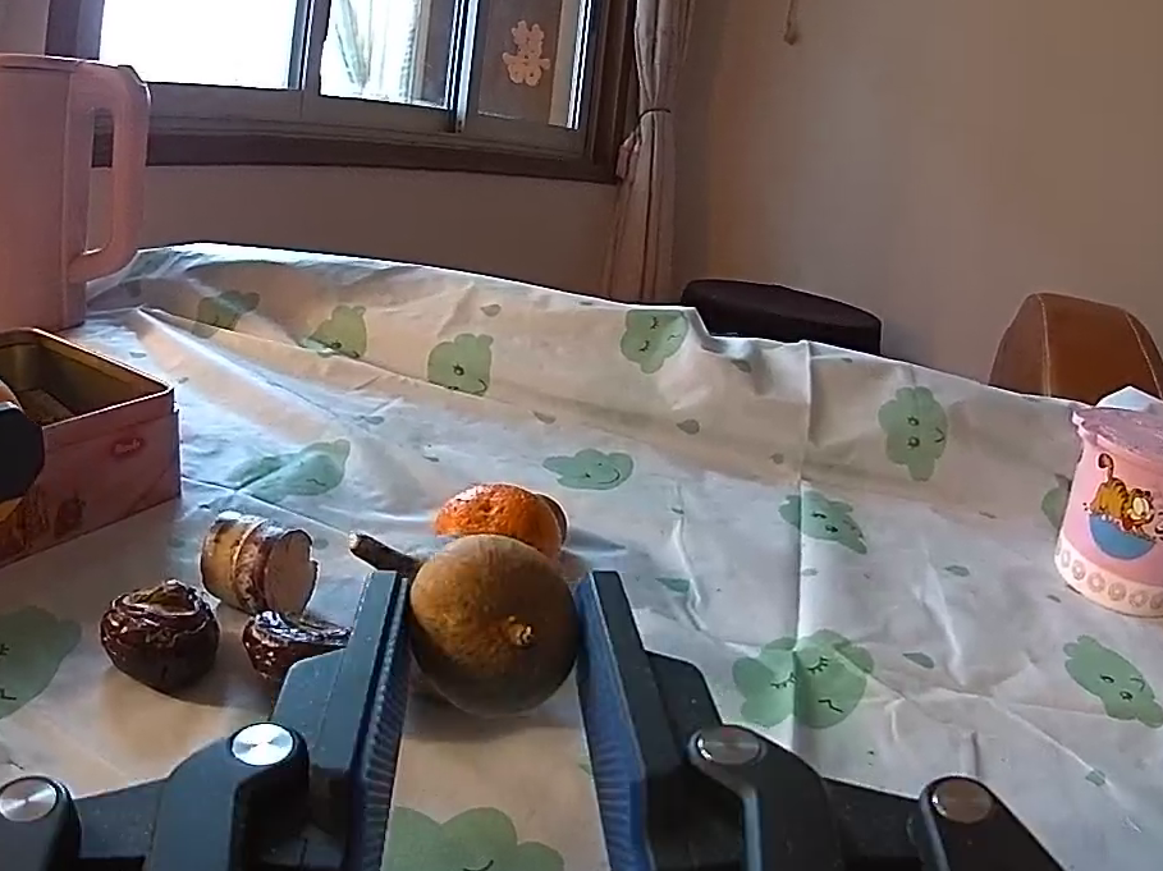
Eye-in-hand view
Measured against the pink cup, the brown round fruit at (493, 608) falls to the left in the image.
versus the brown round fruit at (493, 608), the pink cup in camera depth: farther
